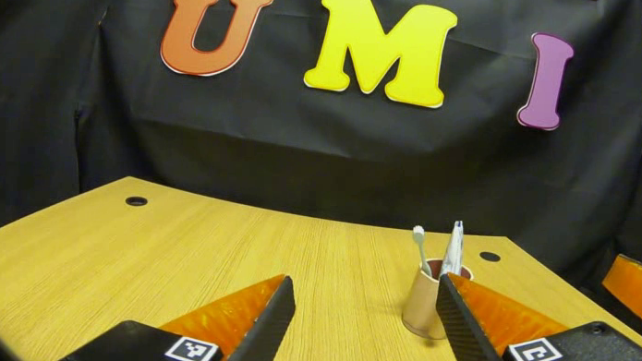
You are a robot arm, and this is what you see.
Of the spot at pixel (170,204) and the spot at pixel (574,306), the camera is farther from the spot at pixel (170,204).
The distance between the camera and the spot at pixel (332,258) comes out to 51.0 cm.
The camera is separated from the spot at pixel (137,42) by 58.7 cm.
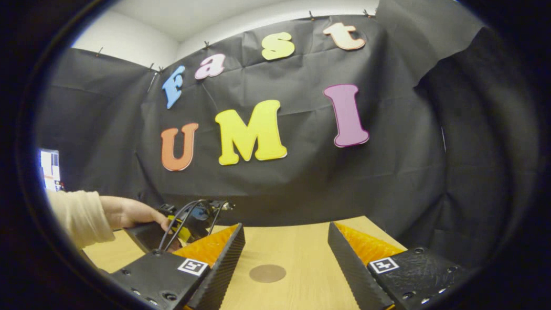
Of the spot at pixel (182,179) and the spot at pixel (326,66), the camera is farther from the spot at pixel (182,179).
The distance between the camera and the spot at pixel (283,235) comes out to 59.5 cm.
The camera is separated from the spot at pixel (275,29) by 89.9 cm.
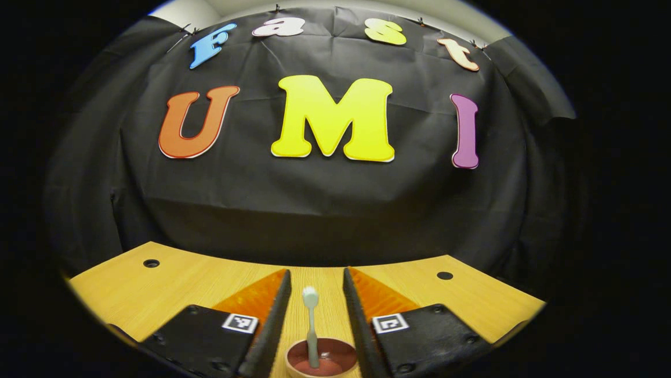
The distance between the camera and the spot at pixel (296,194) comes out to 46.9 cm.
The camera is separated from the spot at pixel (456,142) by 52.2 cm.
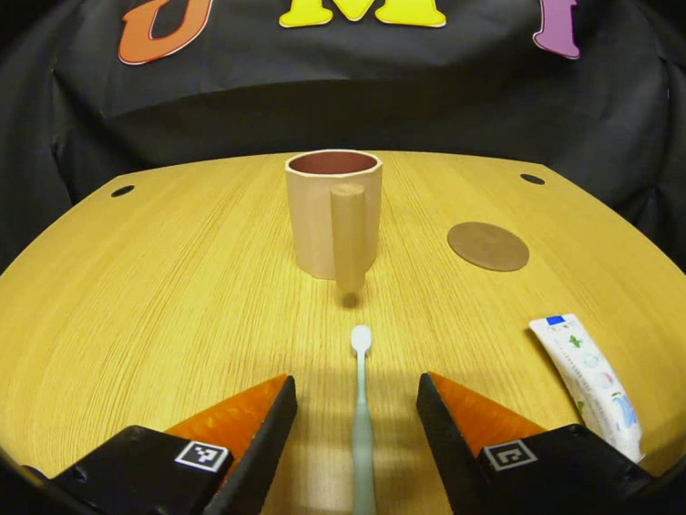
The distance between the camera and the spot at pixel (483,77) comes out to 45.8 cm.
The camera is separated from the spot at pixel (502,320) by 20.5 cm.
